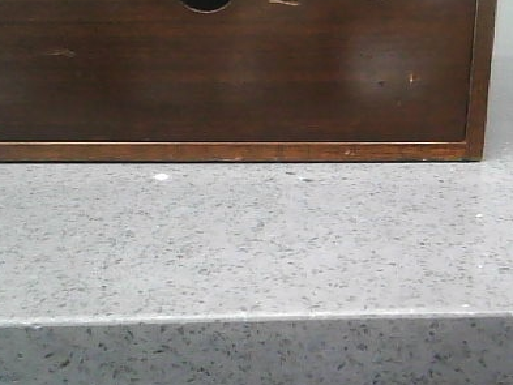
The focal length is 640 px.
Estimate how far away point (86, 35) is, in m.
0.39
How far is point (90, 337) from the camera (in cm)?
25.6
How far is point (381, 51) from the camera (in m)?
0.39
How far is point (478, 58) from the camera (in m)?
0.39
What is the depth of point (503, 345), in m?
0.26
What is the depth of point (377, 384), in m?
0.27
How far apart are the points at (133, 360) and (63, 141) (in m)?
0.21
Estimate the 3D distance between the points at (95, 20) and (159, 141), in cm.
8.1
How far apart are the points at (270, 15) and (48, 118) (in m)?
0.16
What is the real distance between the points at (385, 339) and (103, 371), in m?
0.12
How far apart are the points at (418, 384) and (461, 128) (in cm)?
19.5
